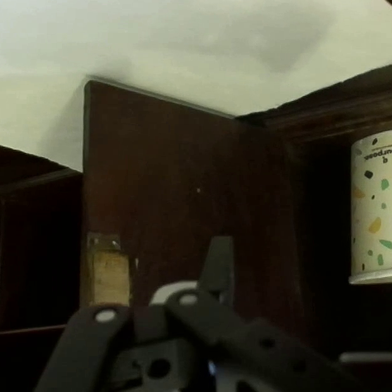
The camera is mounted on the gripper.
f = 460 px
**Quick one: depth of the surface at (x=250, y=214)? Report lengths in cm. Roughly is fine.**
Around 32 cm.

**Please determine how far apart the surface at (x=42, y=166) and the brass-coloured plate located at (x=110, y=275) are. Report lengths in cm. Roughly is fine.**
Around 23 cm.

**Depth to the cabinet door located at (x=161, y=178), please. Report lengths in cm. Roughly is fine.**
Around 28 cm.

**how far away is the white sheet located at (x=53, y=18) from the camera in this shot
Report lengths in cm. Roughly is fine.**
Around 24 cm.

